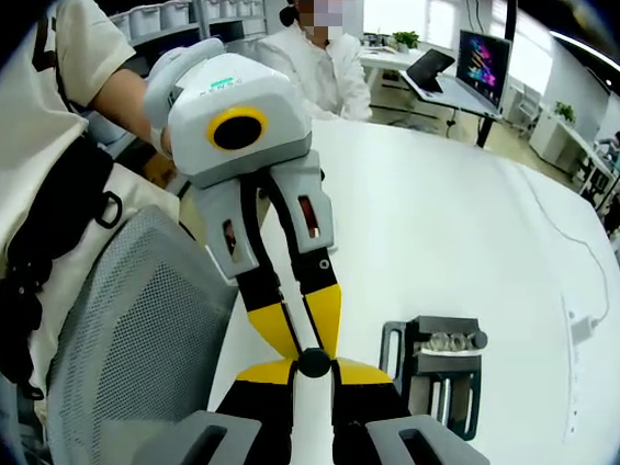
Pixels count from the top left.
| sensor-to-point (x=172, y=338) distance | 21.8 centimetres |
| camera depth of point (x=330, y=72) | 66.4 centimetres |
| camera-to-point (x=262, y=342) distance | 24.2 centimetres |
